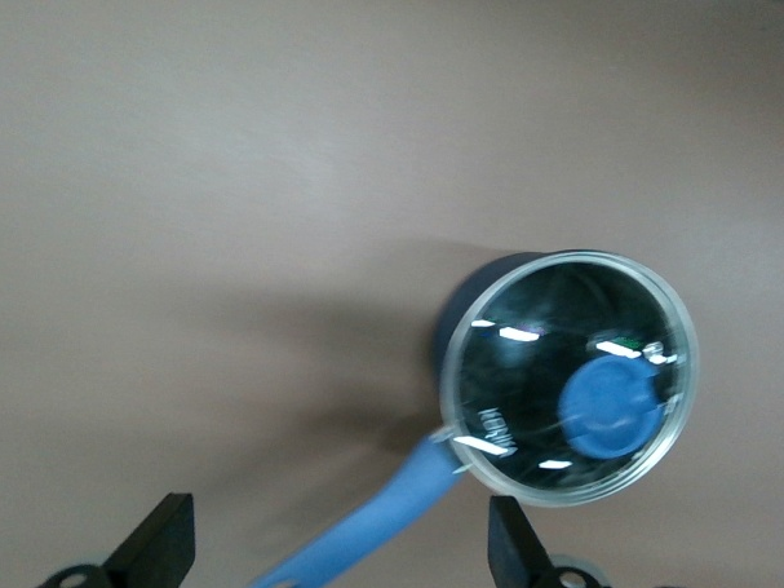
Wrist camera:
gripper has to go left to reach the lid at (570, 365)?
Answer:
no
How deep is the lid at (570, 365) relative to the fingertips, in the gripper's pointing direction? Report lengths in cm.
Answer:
13.3 cm in the pointing direction.
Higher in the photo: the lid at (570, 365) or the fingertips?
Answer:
The lid at (570, 365) is higher in the photo.
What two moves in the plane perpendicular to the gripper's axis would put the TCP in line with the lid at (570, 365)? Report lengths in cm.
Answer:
Move 12.6 cm right and 2.2 cm up.
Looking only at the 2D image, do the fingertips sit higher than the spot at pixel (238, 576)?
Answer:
Yes.
